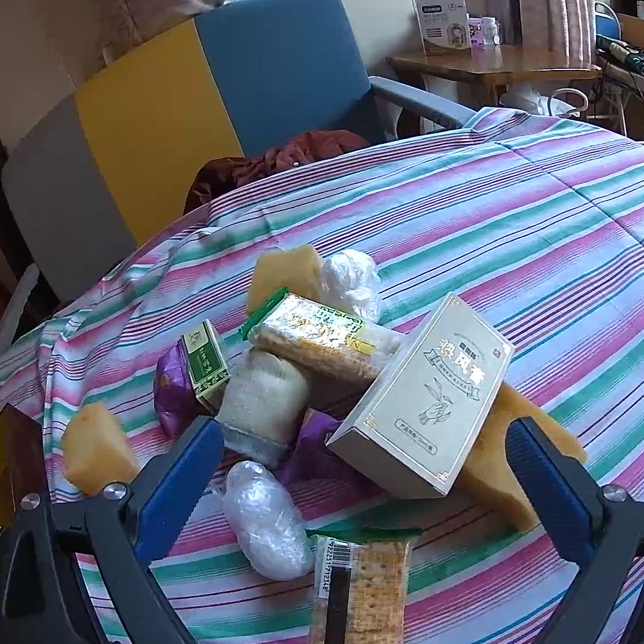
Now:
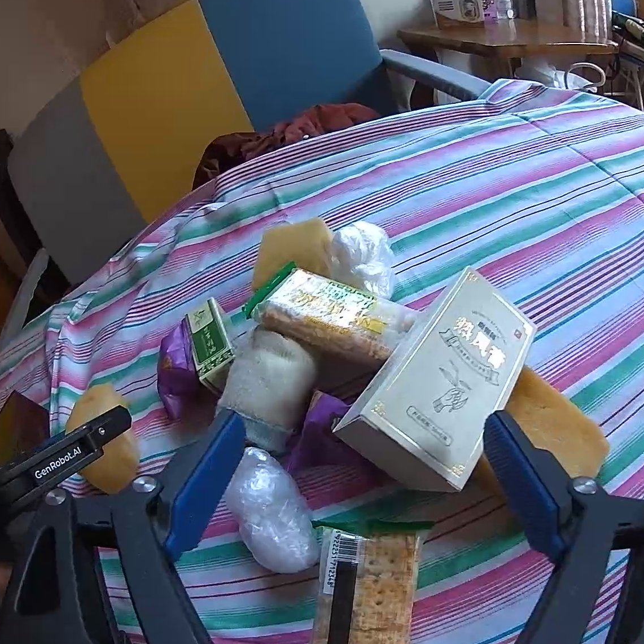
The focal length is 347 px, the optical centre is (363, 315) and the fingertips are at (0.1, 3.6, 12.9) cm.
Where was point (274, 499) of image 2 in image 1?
[271, 509]
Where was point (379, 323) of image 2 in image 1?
[367, 345]
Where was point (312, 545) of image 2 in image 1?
[307, 553]
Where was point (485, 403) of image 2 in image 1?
[466, 417]
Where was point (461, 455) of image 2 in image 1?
[445, 463]
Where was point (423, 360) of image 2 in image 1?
[409, 378]
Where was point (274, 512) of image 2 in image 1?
[271, 522]
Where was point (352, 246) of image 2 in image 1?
[342, 273]
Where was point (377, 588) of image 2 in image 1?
[370, 591]
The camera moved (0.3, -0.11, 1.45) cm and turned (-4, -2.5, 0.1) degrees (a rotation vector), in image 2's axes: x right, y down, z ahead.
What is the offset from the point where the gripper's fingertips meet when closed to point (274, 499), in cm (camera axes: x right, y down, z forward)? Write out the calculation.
In image 1: (271, 509)
Lens distortion: too large to triangulate
Depth ~ 15.2 cm
Right of the camera ~ -4.5 cm
Down from the camera ~ 9.2 cm
Offset = (right, down, depth) - fingertips = (-4.5, 9.2, 15.2) - (0.1, 3.6, 12.9) = (-4.6, 5.6, 2.3) cm
Between the fingers? no
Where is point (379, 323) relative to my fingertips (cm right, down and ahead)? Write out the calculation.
In image 1: (367, 345)
Lens distortion: small
With the camera's turn undone = (367, 345) rotated by (4, 2.5, -0.1) degrees = (382, 321)
Disparity in x = 382 - 379 = 3 px, too small to triangulate
Depth ~ 21.2 cm
Right of the camera = (x - centre x) * depth / focal length = (379 - 363) * 21.2 / 347 = 1.0 cm
Down from the camera = (y - centre y) * depth / focal length = (323 - 315) * 21.2 / 347 = 0.5 cm
Offset = (right, down, depth) - fingertips = (1.0, 0.5, 21.2) - (0.1, 3.6, 12.9) = (0.9, -3.1, 8.3) cm
Between the fingers? no
